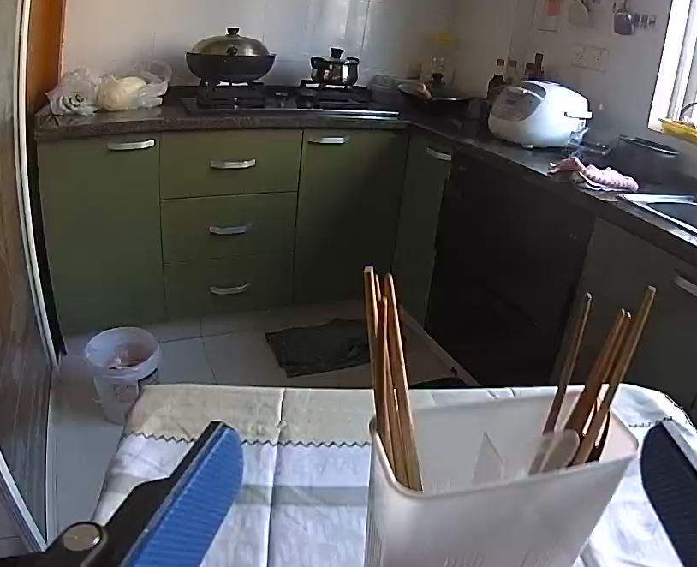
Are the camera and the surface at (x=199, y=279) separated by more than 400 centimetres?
Nope

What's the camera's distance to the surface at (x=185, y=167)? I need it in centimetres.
Its depth is about 156.7 centimetres.

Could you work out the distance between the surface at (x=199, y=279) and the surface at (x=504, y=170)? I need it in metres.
1.051 metres or so.

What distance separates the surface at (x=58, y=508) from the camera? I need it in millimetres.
Roughly 1101 millimetres from the viewpoint.

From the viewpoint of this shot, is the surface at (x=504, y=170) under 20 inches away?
Nope

